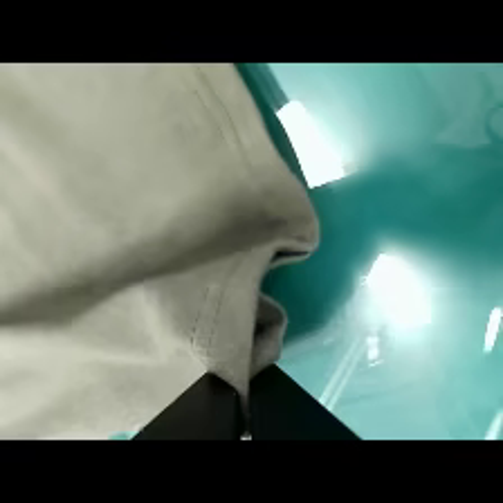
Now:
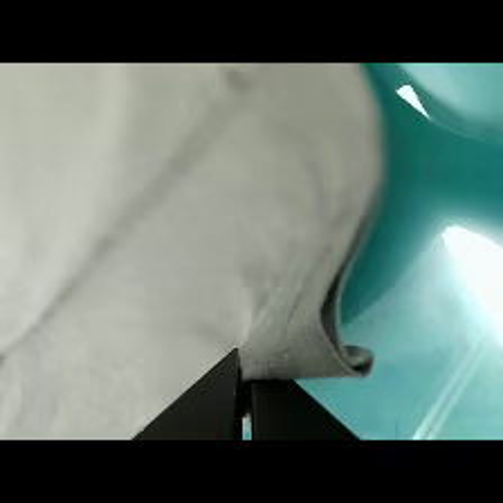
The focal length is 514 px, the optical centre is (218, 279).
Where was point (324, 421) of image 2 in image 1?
on the gripper
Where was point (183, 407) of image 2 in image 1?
on the gripper
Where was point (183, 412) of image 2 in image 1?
on the gripper
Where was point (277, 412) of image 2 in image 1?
on the gripper
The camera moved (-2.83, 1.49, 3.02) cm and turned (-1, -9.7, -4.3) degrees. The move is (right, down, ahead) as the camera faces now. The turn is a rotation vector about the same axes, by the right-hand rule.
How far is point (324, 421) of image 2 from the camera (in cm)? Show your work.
Same point in image 1: it moves with the camera, so can't triangulate
Depth ≈ 13.5 cm
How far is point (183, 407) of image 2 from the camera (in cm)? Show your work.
Same point in image 1: it moves with the camera, so can't triangulate
Depth ≈ 14.3 cm
